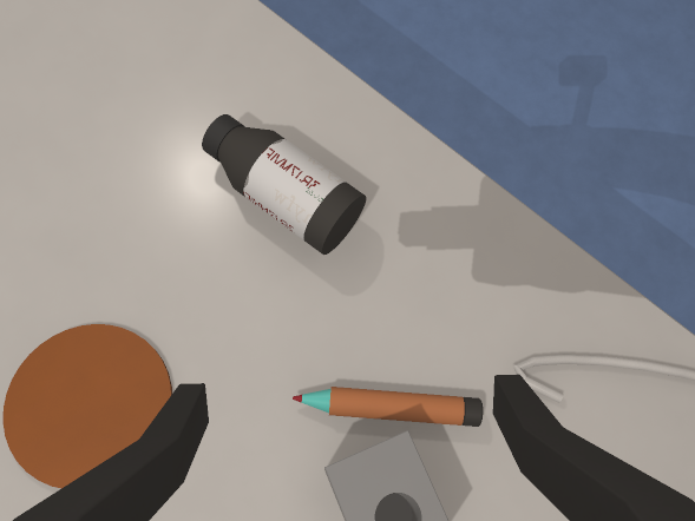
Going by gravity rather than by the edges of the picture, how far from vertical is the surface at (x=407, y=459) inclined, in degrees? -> 90
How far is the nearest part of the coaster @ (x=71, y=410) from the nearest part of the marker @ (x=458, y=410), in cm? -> 8
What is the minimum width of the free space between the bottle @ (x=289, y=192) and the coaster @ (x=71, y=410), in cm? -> 11
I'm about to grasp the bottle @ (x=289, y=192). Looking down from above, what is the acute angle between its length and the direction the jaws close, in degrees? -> 39
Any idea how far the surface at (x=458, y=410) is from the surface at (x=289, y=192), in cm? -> 17
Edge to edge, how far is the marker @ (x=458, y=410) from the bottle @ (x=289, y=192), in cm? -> 9
